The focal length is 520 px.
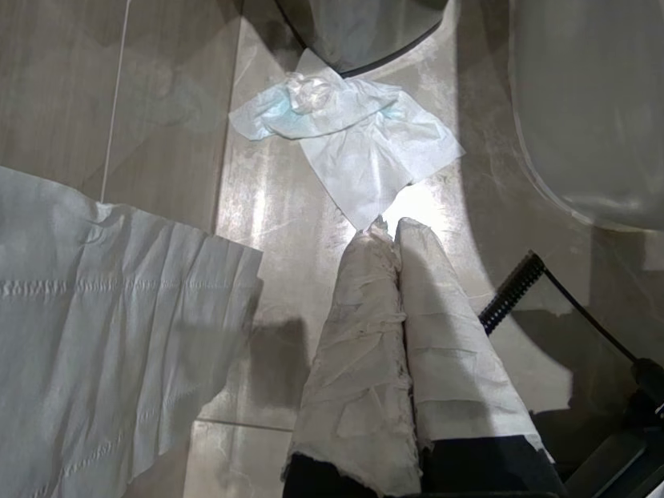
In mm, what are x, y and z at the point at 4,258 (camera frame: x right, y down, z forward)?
(-67, 2, 107)

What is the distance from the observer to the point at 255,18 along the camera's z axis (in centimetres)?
65.4

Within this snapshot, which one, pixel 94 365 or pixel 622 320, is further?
pixel 622 320

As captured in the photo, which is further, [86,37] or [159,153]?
[159,153]

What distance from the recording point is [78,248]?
0.13m

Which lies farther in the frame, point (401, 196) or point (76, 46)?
point (401, 196)

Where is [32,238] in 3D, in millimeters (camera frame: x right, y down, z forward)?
(-66, -2, 115)

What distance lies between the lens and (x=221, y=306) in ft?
0.92

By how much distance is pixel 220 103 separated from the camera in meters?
0.60

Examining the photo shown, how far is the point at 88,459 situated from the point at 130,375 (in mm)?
30

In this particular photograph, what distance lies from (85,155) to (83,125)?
0.75 inches

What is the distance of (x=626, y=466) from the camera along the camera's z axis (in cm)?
39.0

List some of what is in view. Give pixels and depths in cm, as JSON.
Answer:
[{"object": "crumpled wipe", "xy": [348, 133], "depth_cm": 63.1}]

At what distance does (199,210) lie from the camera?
1.886 feet

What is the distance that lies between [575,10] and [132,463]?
52.2cm

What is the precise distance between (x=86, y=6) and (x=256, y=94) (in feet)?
1.10

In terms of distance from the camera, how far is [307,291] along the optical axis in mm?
622

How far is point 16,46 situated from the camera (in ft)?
0.86
